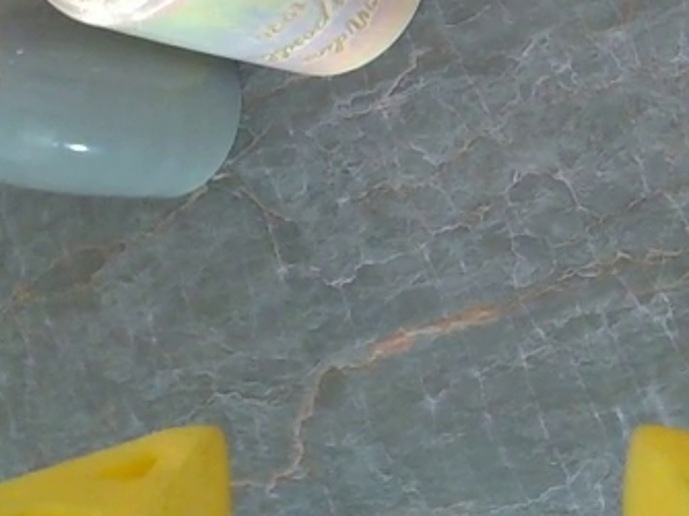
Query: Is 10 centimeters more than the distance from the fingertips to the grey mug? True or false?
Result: false
